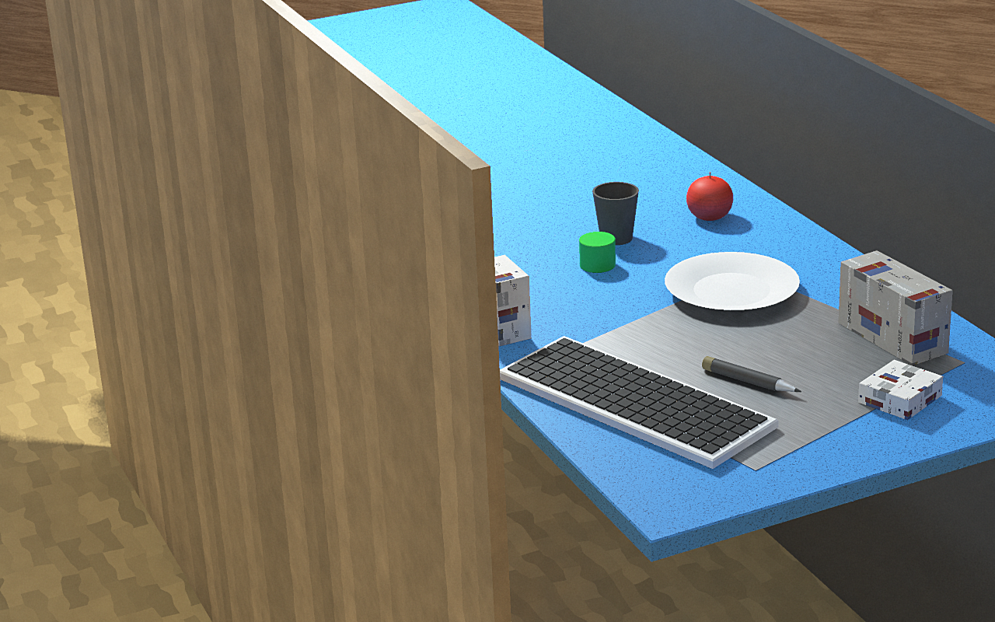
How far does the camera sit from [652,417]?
8.154 feet

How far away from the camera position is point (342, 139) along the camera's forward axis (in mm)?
2318

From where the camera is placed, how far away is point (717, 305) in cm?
278.2

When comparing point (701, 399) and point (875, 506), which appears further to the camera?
point (875, 506)

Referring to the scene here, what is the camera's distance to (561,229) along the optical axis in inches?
120.09

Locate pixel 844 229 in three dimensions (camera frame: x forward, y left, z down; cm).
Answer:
(333.8, -57.9, -13.5)

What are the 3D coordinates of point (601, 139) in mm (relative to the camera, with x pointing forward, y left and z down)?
(3375, -175, -289)

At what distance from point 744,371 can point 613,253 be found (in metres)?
0.39

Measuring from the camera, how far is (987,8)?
4.86m

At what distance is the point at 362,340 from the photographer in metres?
2.42

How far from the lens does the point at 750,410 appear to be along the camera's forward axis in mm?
2499

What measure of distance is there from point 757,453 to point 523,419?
0.31 metres

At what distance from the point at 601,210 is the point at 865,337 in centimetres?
48.0

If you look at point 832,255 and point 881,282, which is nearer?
point 881,282

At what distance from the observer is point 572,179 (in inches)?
127.01

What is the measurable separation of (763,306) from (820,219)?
2.289 ft

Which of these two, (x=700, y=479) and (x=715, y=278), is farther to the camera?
(x=715, y=278)
